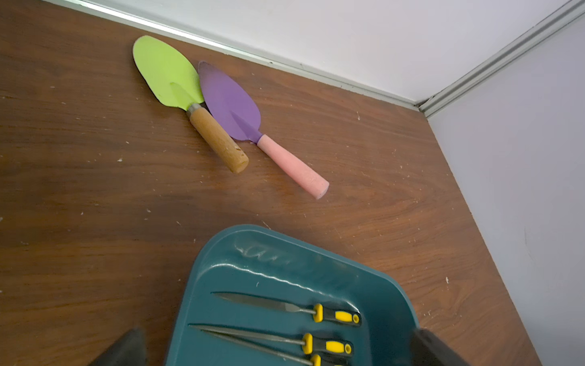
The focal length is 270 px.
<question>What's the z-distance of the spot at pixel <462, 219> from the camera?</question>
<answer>Roughly 62.3 centimeters.</answer>
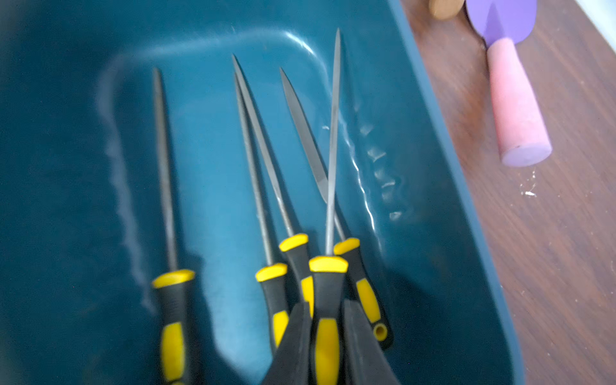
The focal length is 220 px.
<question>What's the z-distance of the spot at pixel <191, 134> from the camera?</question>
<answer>Roughly 13.2 centimeters.</answer>
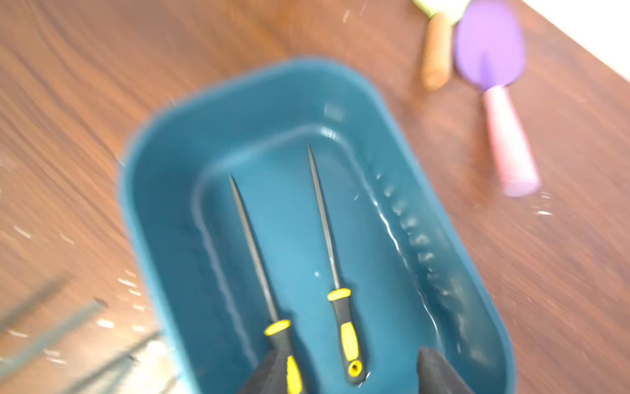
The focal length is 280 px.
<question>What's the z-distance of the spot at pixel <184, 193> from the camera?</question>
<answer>Roughly 21.4 centimeters.</answer>
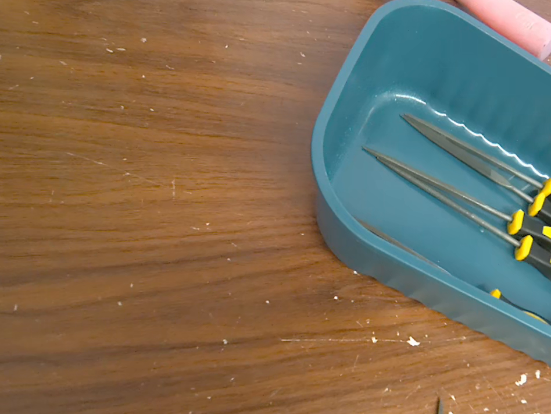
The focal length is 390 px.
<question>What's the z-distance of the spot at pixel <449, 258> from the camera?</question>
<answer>Roughly 24.3 centimeters.</answer>
